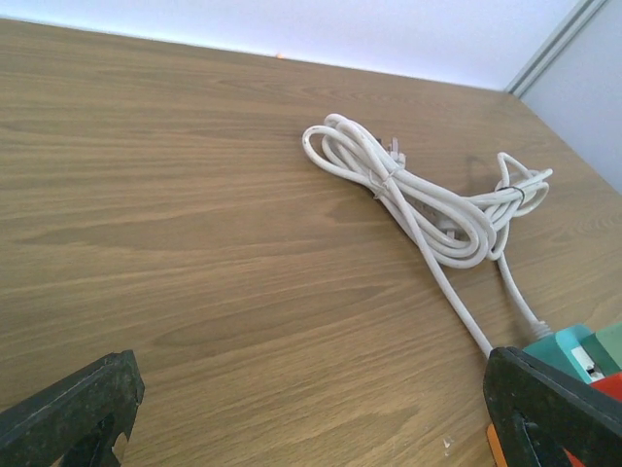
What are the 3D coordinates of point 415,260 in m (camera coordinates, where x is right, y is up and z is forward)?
(0.084, -0.018, 0.304)

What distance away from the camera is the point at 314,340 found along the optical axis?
22.5 centimetres

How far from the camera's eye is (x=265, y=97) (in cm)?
36.6

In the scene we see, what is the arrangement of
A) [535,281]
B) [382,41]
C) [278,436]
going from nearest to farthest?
[278,436], [535,281], [382,41]

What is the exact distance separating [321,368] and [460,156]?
0.341m

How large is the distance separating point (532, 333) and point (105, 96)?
14.94 inches

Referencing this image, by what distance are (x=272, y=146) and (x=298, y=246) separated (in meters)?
0.104

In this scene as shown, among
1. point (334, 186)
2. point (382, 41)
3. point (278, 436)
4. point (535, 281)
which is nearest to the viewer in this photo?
point (278, 436)

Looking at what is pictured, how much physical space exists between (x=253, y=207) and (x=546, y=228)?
1.137ft

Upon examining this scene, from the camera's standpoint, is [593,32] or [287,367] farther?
[593,32]

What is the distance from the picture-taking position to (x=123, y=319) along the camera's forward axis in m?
0.190

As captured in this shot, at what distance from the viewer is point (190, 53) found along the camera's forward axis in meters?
0.360

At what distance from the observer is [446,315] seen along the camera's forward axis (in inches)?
11.03

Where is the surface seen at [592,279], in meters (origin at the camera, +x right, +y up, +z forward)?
(0.298, -0.044, 0.397)

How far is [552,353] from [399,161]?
186 millimetres

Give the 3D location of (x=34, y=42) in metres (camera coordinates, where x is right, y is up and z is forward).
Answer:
(-0.209, 0.148, 0.286)

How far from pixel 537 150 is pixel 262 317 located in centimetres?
54.3

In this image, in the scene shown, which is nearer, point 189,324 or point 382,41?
point 189,324

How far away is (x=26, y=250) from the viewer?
192 mm

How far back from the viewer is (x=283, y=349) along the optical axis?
0.214 m

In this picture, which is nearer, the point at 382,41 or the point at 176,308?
the point at 176,308

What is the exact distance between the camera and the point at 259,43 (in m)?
0.428

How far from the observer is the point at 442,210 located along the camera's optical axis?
305 millimetres
